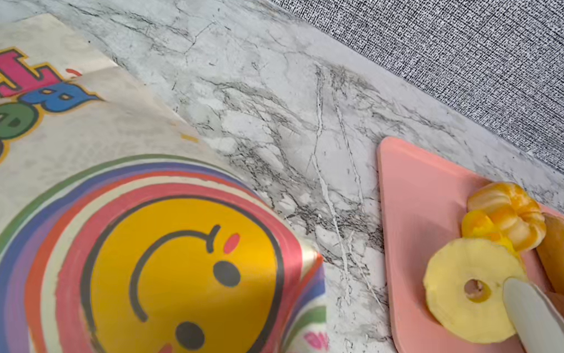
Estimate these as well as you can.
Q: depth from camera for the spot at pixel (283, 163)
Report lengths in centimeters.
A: approx. 40.3 cm
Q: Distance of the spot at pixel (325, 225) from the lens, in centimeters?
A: approx. 38.6 cm
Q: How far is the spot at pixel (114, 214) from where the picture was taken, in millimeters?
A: approx. 106 mm
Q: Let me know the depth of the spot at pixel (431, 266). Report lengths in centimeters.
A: approx. 37.2 cm
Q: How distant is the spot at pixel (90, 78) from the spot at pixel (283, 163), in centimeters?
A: approx. 25.8 cm
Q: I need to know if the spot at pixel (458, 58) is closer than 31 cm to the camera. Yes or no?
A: no
